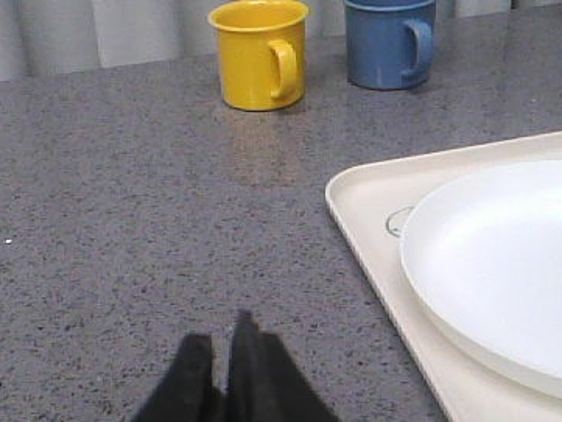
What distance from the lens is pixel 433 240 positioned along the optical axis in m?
0.416

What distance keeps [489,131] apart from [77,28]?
15.16 inches

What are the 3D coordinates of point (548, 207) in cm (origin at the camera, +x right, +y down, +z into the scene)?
(15.1, -0.2, 44.4)

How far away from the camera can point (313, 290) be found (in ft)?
1.303

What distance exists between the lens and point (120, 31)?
698 mm

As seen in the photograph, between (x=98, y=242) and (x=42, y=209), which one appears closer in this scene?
(x=98, y=242)

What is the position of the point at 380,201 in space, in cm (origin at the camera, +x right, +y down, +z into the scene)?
(6.0, -0.6, 46.7)

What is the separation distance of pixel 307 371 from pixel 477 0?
0.530 meters

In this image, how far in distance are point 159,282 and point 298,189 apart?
124mm

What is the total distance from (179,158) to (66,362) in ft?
0.704

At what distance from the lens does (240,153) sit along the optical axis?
1.765ft

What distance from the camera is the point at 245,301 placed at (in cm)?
39.0

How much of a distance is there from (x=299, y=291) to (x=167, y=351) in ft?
0.254

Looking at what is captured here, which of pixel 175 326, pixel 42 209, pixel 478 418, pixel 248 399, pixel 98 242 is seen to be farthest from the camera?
pixel 42 209

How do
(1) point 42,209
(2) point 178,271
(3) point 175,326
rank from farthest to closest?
(1) point 42,209 > (2) point 178,271 > (3) point 175,326

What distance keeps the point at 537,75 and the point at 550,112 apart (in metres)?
0.073

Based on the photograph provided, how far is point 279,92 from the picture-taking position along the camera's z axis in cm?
58.3

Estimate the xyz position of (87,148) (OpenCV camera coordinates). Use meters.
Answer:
(-0.143, -0.046, 0.560)

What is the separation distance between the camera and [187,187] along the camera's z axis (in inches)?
19.66

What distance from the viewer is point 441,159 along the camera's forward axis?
19.32 inches

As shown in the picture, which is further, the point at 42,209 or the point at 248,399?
the point at 42,209

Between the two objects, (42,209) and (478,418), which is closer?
(478,418)

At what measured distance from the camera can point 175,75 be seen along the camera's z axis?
2.230 feet
